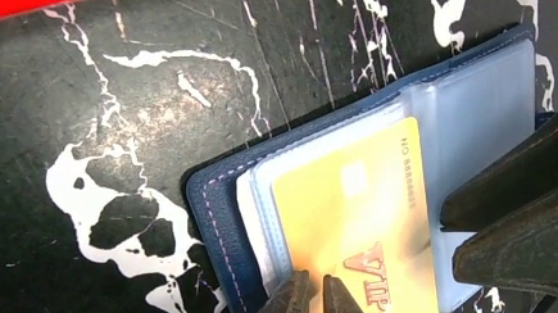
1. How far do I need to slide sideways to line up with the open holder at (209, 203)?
Left by 1.1 in.
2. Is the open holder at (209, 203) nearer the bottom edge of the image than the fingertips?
No.
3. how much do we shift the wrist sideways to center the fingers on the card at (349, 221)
Right by 0.4 in.
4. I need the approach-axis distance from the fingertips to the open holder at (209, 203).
~0.2 in.
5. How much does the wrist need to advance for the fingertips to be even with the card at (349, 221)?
~0.7 in.
